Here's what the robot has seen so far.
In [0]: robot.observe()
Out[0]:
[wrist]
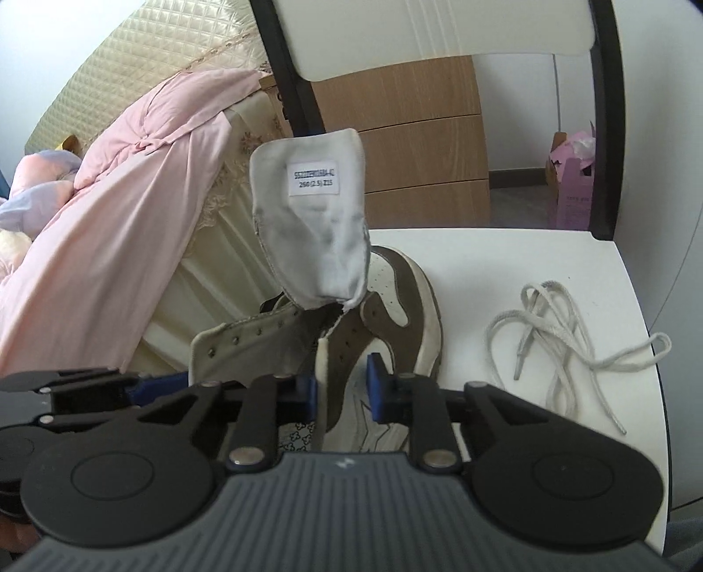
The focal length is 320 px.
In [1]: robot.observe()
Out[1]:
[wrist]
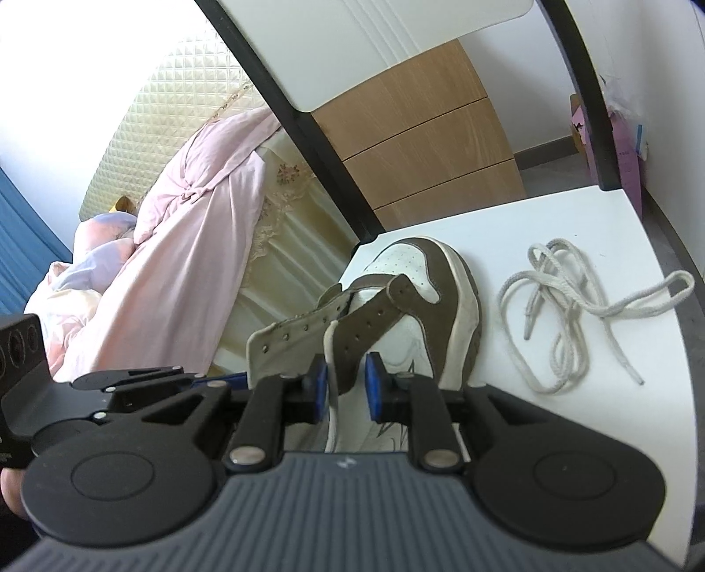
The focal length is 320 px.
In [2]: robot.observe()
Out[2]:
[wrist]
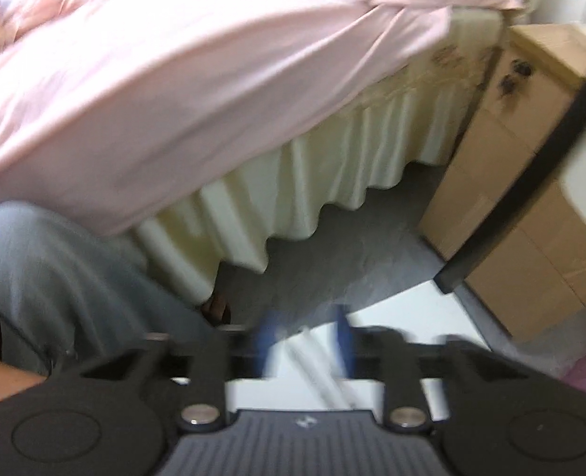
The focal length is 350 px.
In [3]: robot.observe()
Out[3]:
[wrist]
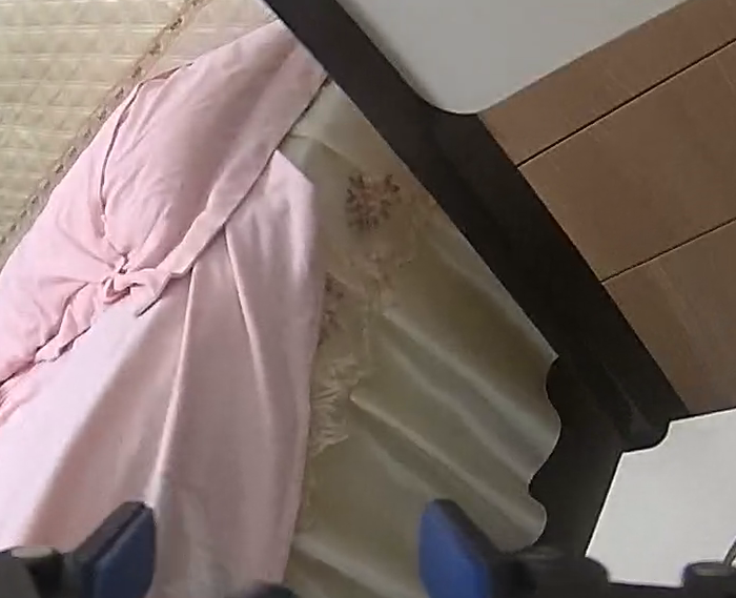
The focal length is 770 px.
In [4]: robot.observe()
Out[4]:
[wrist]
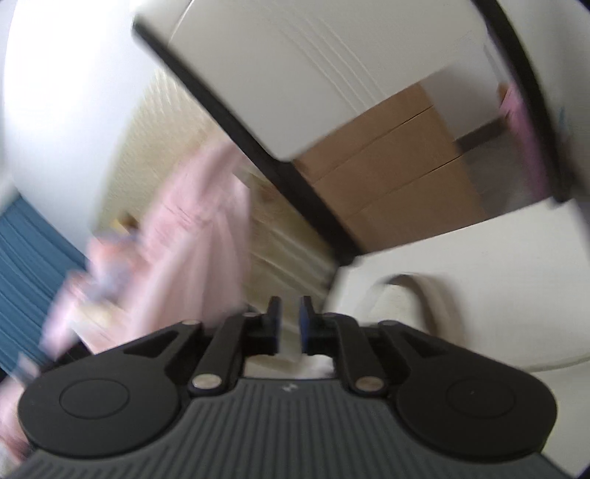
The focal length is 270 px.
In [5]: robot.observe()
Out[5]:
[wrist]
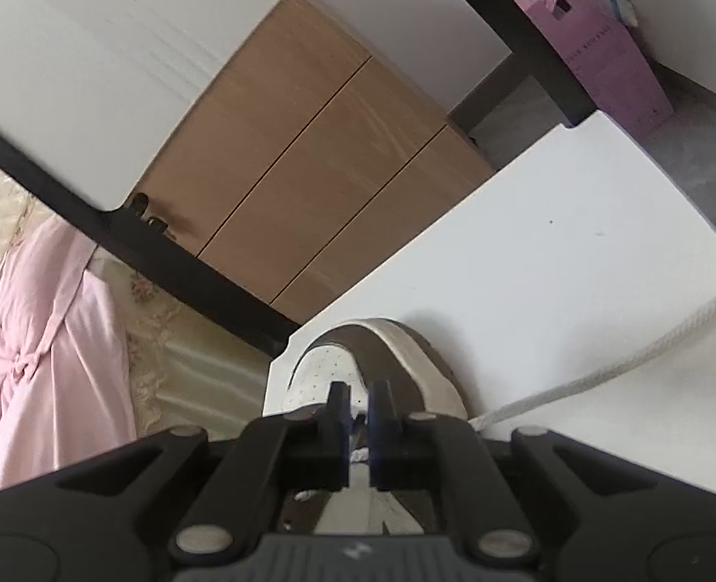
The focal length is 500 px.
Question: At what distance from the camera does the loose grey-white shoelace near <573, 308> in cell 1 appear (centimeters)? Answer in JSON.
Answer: {"result_cm": 19.4}

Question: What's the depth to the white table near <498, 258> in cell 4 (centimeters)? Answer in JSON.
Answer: {"result_cm": 22.7}

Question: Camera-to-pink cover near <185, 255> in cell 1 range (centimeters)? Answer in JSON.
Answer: {"result_cm": 53.2}

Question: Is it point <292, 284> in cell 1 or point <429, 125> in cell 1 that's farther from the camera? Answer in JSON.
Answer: {"result": "point <292, 284> in cell 1"}

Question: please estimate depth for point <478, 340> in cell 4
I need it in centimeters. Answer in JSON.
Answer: {"result_cm": 19.6}

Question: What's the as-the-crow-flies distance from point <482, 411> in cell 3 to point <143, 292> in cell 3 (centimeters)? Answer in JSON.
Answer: {"result_cm": 34.1}

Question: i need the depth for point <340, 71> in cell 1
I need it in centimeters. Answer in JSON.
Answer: {"result_cm": 29.6}

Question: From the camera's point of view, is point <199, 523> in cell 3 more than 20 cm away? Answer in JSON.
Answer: {"result": true}

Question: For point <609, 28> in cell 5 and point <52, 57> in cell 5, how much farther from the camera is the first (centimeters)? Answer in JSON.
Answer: {"result_cm": 31.2}

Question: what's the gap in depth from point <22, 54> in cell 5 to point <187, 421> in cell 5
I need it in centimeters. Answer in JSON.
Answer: {"result_cm": 39.2}

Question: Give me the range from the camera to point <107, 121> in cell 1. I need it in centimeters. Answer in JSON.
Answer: {"result_cm": 116.5}

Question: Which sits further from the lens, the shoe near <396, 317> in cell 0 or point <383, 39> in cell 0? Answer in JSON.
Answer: {"result": "point <383, 39> in cell 0"}

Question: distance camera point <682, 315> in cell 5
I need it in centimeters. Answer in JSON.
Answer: {"result_cm": 18.6}

